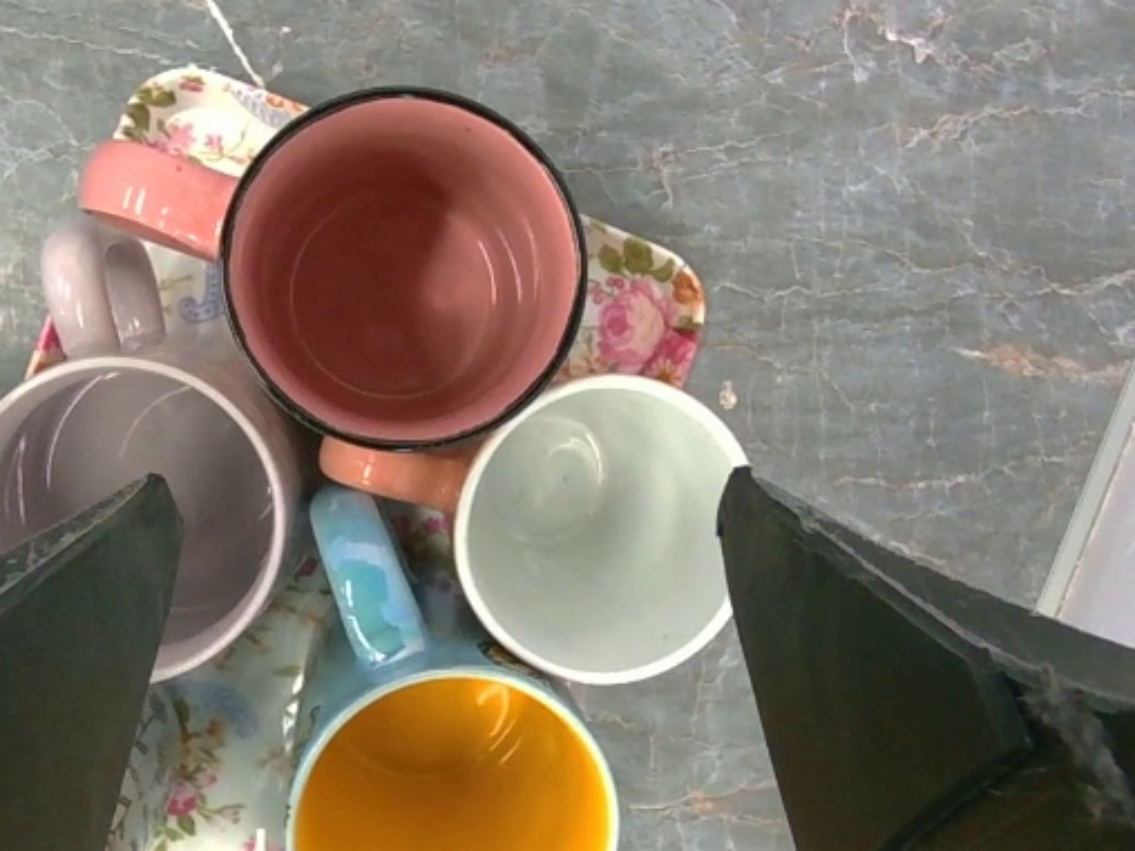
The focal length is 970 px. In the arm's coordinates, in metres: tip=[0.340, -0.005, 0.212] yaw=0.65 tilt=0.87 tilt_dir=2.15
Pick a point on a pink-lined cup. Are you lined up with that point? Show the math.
Pink-lined cup: at (403, 262)
Going straight down, the gripper lands at: (419, 451)
Offset right in the picture ≈ 0.001 m
Offset up in the picture ≈ 0.057 m
Picture right, in the arm's axes = (cos(yaw), sin(yaw)) = (cos(0.65), sin(0.65)) = (0.796, 0.605)
Picture up, in the arm's axes = (-sin(yaw), cos(yaw)) = (-0.605, 0.796)
Move = offset right * picture right + offset up * picture up = 0.001 * (0.796, 0.605) + 0.057 * (-0.605, 0.796) = (-0.034, 0.046) m
Goal = tip + move = (0.340, -0.005) + (-0.034, 0.046) = (0.306, 0.041) m
Distance to move = sqrt((-0.034)^2 + 0.046^2) = 0.057 m
Lined up (within 0.02 m)? 0.057 >= 0.02, so no
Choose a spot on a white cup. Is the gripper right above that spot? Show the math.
White cup: at (599, 523)
Going straight down, the gripper lands at: (419, 451)
Offset right in the picture ≈ 0.068 m
Offset up in the picture ≈ -0.034 m
Picture right, in the arm's axes = (cos(yaw), sin(yaw)) = (cos(0.65), sin(0.65)) = (0.796, 0.605)
Picture up, in the arm's axes = (-sin(yaw), cos(yaw)) = (-0.605, 0.796)
Move = offset right * picture right + offset up * picture up = 0.068 * (0.796, 0.605) + (-0.034) * (-0.605, 0.796) = (0.075, 0.014) m
Goal = tip + move = (0.340, -0.005) + (0.075, 0.014) = (0.415, 0.009) m
Distance to move = sqrt(0.075^2 + 0.014^2) = 0.076 m
Lined up (within 0.02 m)? 0.076 >= 0.02, so no
